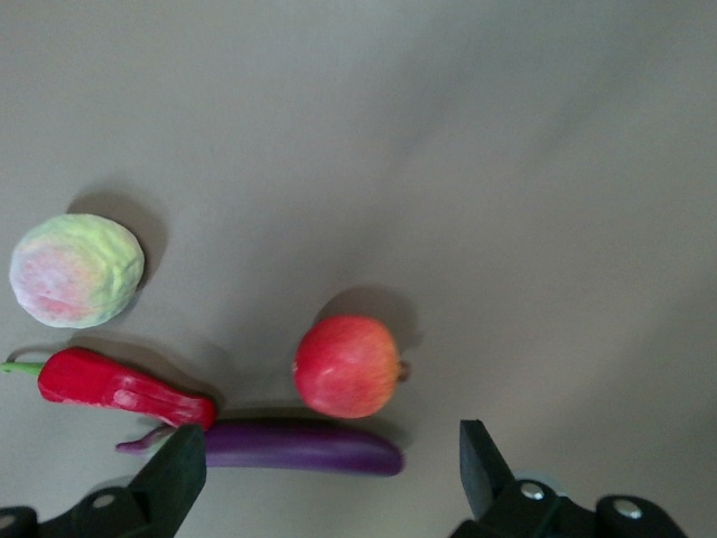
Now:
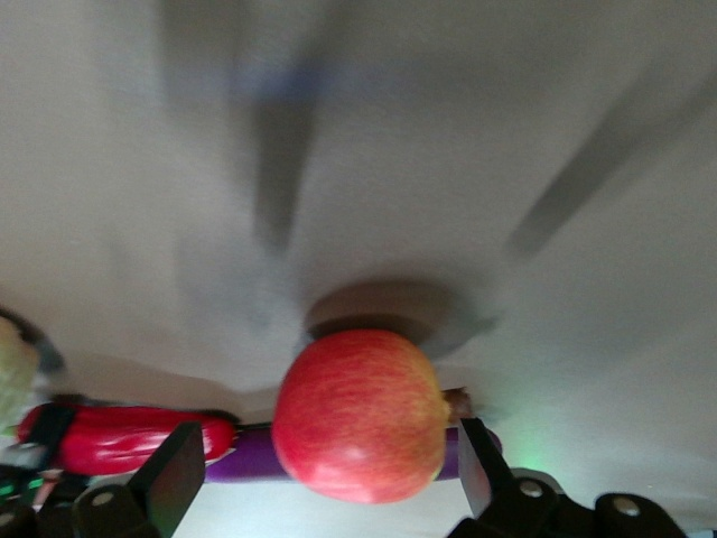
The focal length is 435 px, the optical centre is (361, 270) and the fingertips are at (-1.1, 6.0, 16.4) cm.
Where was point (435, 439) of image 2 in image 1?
[391, 378]
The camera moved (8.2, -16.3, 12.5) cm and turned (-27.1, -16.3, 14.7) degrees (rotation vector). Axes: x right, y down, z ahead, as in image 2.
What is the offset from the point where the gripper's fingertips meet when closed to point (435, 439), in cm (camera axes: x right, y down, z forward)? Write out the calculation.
Match in image 1: (391, 378)
Lens distortion: small
With the camera's turn undone = (391, 378) rotated by (27.1, 16.3, -14.7) degrees = (524, 140)
Disparity in y = 140 − 439 = -299 px
Pixels from centre = 140 − 270 = -130 px
Depth = (focal length × move down − pixels from centre × move ahead) / disparity = (435 × (-16.3) − (-130) × 12.5) / (-299) = (-7090.5 − (-1625)) / (-299) = -5465.5 / (-299) = 18.3 cm
Right of the camera = (x − centre x) × depth / focal length = (435 − 361) × 18.3 / 435 = 3.1 cm
Down from the camera = (y − centre y) × depth / focal length = (439 − 270) × 18.3 / 435 = 7.1 cm
From the fingertips = (right, down, depth) − fingertips = (3.1, 7.1, 18.3) − (-1.1, 6.0, 16.4) = (4.2, 1.1, 1.9) cm
Between the fingers? no
